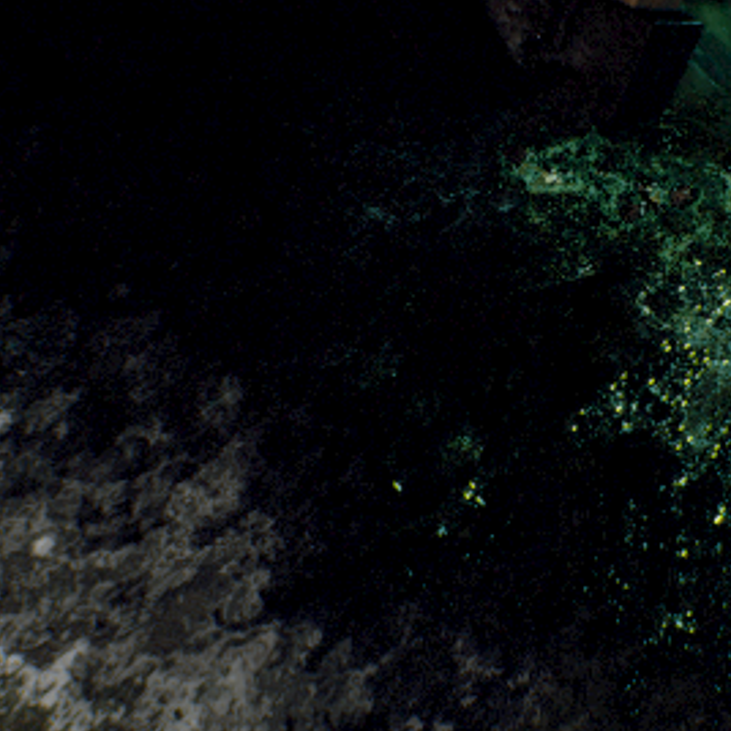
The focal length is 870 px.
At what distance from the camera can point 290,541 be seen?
101 cm

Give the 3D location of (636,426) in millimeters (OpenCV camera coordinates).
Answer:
(459, 101, 1413)

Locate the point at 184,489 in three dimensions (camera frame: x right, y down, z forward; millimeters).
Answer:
(-176, 124, 1015)

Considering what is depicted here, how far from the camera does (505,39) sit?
267 centimetres

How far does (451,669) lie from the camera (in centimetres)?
93

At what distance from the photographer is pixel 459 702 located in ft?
2.96

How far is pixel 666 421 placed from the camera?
146cm

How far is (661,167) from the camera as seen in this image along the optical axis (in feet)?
9.02

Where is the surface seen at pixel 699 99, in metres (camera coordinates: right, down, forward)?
(1.65, -1.32, 3.96)

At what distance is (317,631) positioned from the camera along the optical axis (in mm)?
924

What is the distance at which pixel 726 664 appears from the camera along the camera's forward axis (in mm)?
1449

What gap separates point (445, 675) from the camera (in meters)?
0.92
